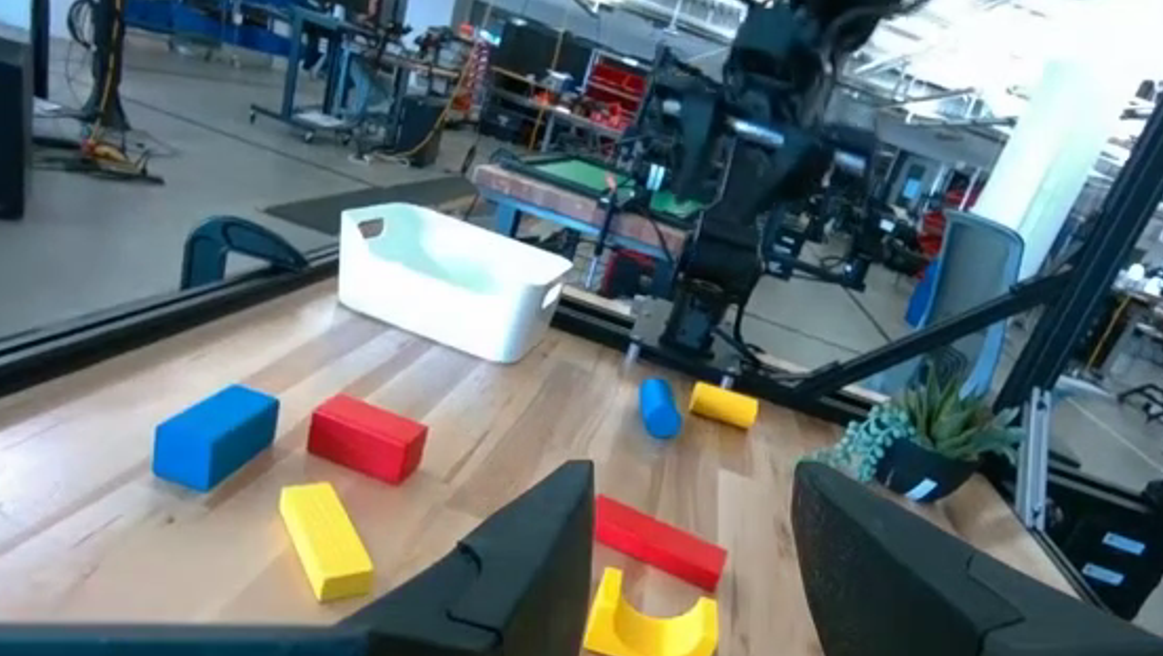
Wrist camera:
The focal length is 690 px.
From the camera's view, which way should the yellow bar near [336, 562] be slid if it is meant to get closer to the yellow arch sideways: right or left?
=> right
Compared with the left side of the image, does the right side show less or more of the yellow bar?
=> less
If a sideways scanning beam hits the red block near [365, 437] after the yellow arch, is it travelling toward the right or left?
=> left
